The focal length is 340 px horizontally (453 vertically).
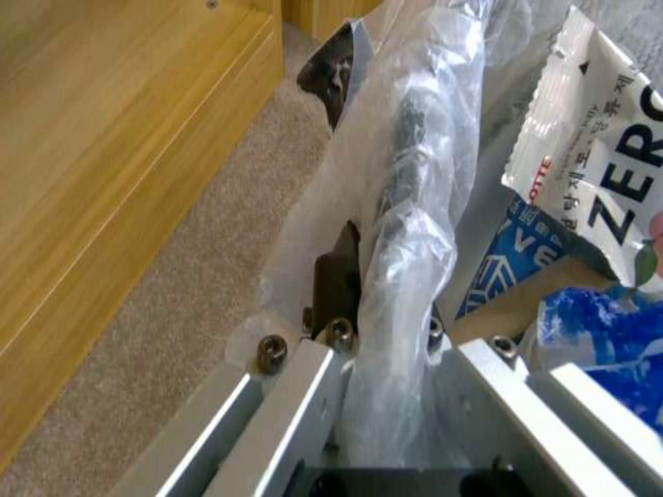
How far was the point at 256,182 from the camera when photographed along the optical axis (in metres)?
0.43

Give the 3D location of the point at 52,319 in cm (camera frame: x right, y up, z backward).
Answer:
(-24.6, -4.4, -29.2)

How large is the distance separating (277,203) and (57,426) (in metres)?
0.28

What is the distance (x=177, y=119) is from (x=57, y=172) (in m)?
0.12

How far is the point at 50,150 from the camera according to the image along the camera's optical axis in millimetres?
321

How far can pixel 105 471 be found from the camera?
1.015ft

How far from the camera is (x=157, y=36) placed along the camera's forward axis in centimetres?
38.2

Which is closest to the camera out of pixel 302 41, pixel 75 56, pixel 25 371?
pixel 25 371

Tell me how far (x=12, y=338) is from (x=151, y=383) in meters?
0.12

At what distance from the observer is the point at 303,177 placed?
443 mm

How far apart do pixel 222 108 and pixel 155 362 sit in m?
0.22

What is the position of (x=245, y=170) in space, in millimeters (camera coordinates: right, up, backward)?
(-111, 80, -437)

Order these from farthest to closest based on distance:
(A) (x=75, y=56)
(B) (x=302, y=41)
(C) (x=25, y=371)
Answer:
(B) (x=302, y=41) > (A) (x=75, y=56) > (C) (x=25, y=371)

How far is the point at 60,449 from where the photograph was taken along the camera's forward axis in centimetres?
31.1

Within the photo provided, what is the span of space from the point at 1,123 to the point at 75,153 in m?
0.08

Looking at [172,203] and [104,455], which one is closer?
[104,455]

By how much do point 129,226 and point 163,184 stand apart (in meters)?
0.05

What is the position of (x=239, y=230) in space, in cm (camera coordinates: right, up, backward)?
(-11.0, 2.0, -40.8)

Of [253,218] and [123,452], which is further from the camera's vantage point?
[253,218]

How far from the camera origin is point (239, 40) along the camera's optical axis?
0.39 m

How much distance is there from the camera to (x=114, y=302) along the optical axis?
35.0 centimetres

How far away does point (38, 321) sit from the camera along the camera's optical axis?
0.28 m

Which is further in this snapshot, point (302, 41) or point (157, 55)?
point (302, 41)
